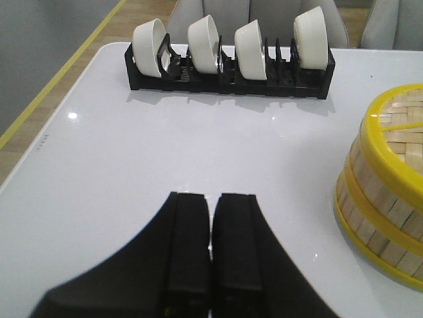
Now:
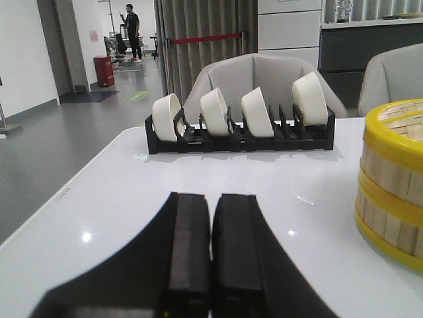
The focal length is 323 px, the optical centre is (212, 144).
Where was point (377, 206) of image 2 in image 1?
[356, 207]
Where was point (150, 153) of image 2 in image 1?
[132, 89]
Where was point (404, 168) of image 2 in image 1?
[391, 192]
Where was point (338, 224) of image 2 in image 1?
[316, 204]
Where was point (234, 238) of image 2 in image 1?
on the gripper
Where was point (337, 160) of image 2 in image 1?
[327, 115]
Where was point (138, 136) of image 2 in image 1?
[118, 59]
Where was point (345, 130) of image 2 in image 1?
[343, 68]
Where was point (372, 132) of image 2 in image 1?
[369, 141]
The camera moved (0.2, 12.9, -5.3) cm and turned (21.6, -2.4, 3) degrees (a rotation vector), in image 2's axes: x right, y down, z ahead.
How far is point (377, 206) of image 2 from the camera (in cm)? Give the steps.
In image 1: (356, 207)
Lens distortion: small
Without the rotation = (356, 207) rotated by (-21.6, 2.4, -3) degrees = (405, 344)
Parallax in y = 344 - 206 = 138 px
Pixels from centre = 344 - 144 = 200 px
Depth = (focal length * move down - pixels from centre * move ahead) / parallax = (323 * 12.9 - 200 * (-5.3)) / 138 = (4166.7 - (-1060)) / 138 = 5226.7 / 138 = 37.9 cm
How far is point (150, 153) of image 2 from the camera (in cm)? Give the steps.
In image 1: (132, 89)
Lens distortion: small
Without the rotation = (132, 89) rotated by (-21.6, 2.4, -3) degrees = (146, 216)
Parallax in y = 216 - 153 = 63 px
Pixels from centre = 216 - 144 = 72 px
Depth = (focal length * move down - pixels from centre * move ahead) / parallax = (323 * 12.9 - 72 * (-5.3)) / 63 = (4166.7 - (-381.6)) / 63 = 4548.3 / 63 = 72.2 cm
